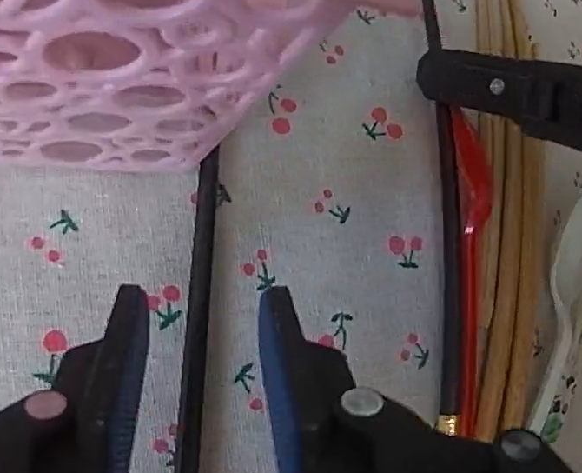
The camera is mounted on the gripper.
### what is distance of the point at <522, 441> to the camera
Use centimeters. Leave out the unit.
7.7

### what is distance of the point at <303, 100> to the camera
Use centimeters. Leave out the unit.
17.3

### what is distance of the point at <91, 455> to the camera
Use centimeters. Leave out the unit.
7.2

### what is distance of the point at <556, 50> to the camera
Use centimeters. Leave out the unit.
25.3

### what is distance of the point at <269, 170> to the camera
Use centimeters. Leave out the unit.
16.3

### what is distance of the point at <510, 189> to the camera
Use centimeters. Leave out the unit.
20.6

